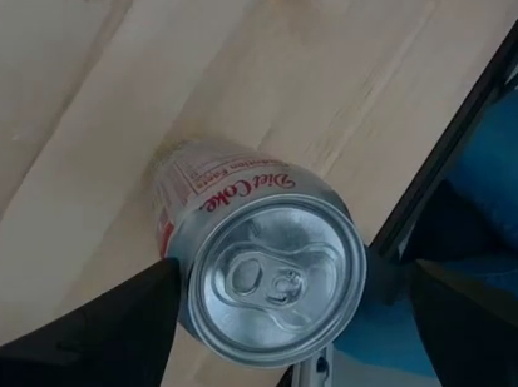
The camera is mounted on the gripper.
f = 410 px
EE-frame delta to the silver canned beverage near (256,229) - left 13 mm; up 11 mm; forward 8 mm
